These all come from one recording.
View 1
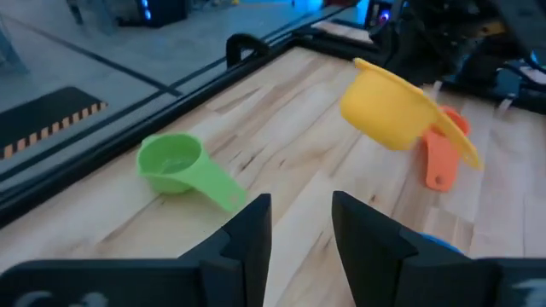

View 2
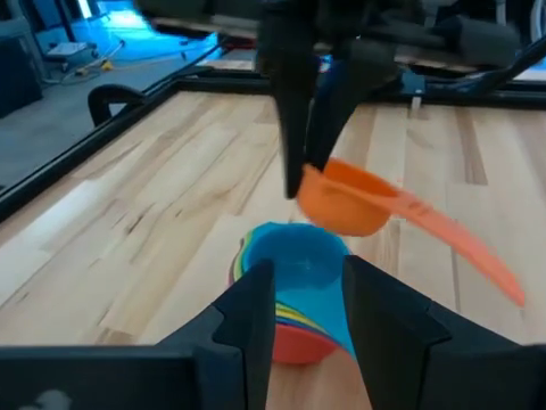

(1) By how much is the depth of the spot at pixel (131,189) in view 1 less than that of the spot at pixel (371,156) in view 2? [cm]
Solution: 13.3 cm
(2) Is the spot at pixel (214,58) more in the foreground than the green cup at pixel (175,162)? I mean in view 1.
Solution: no
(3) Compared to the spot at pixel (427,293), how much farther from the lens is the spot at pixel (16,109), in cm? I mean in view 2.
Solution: 293.9 cm
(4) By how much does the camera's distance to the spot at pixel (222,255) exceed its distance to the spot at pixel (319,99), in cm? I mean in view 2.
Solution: 13.5 cm
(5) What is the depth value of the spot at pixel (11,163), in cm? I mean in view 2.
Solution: 242.7 cm
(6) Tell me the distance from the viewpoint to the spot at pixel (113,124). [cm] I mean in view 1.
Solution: 187.5 cm
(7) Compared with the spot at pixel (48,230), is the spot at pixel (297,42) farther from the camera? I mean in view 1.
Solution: yes
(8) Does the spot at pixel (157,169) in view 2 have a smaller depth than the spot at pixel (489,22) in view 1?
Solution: no
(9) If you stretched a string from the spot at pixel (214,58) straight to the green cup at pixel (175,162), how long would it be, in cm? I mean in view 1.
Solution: 256.4 cm
